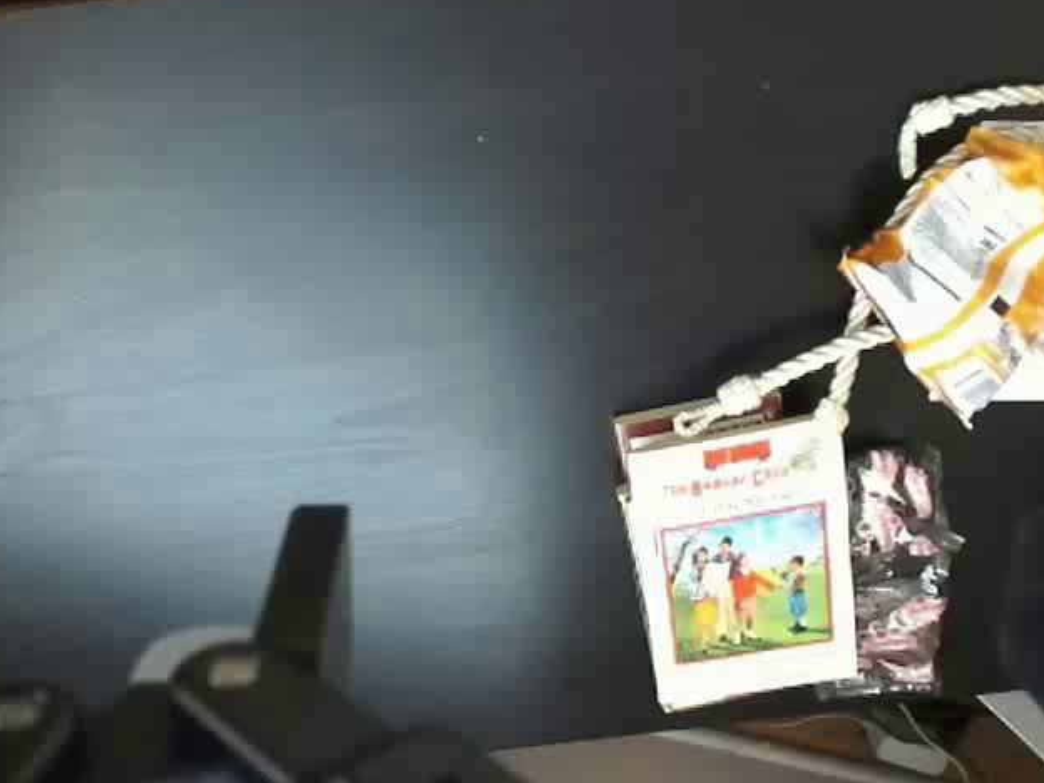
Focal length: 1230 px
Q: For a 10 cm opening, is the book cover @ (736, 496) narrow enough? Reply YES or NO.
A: NO.
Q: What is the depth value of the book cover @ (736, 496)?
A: 77.2 cm.
